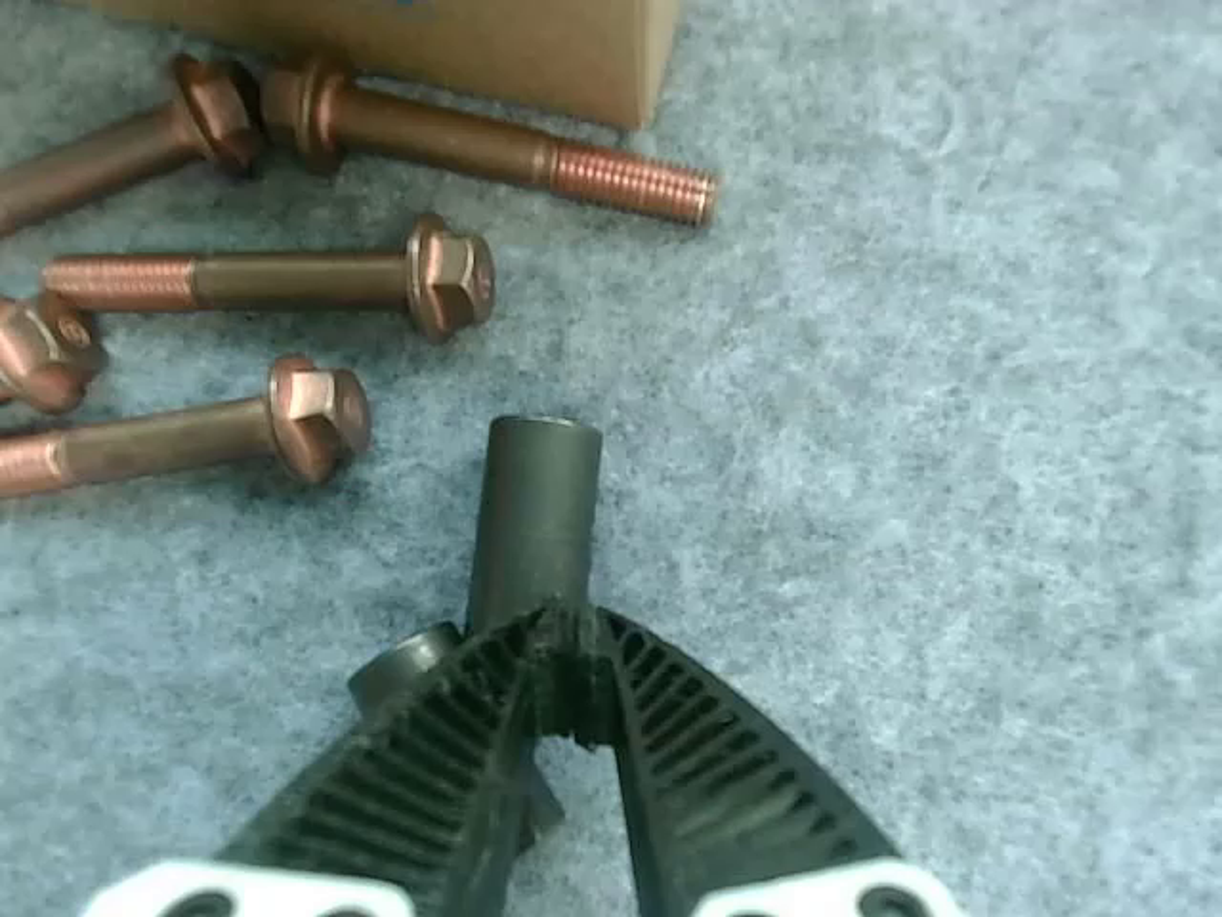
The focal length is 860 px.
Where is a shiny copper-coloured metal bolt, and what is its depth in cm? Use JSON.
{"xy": [316, 109], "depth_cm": 13.9}
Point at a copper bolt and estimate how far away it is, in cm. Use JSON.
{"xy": [312, 415], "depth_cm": 12.7}
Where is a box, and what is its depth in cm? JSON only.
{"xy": [587, 58], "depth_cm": 12.8}
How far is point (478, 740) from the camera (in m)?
0.097
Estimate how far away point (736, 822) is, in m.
0.084
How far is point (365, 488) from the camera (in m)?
0.141
